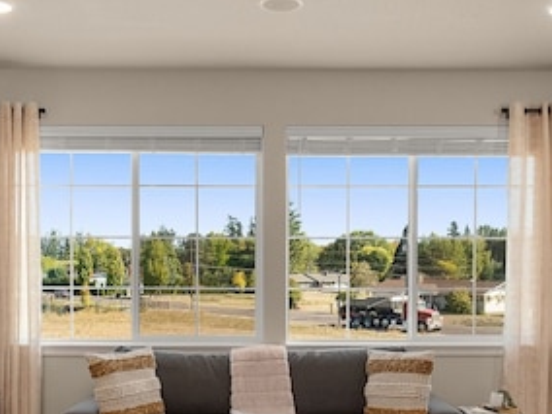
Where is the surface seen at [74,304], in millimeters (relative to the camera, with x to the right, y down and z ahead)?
(-1431, 696, 5225)

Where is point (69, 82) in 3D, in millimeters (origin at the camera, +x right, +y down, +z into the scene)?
(-1423, -842, 5218)

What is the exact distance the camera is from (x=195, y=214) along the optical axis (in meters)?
5.30

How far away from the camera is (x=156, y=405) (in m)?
4.42

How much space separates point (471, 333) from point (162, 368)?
2.23 m

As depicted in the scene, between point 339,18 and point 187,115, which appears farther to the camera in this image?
point 187,115

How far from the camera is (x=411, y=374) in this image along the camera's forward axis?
444 centimetres

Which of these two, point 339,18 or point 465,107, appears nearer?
point 339,18

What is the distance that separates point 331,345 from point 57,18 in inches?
108

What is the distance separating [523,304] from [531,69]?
1.60m

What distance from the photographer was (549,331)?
4945mm

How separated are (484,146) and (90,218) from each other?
2836 mm

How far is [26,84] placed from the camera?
5212mm

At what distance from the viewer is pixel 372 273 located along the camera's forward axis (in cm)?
532

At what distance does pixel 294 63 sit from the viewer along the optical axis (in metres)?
5.03

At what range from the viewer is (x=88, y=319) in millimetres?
5216

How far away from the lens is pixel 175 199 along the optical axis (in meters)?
5.32

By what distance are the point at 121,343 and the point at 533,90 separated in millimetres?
3368

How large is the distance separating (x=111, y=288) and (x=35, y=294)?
0.53 metres

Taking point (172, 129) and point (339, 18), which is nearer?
point (339, 18)

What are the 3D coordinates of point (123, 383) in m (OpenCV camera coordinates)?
(-0.92, 1.07, 4.37)
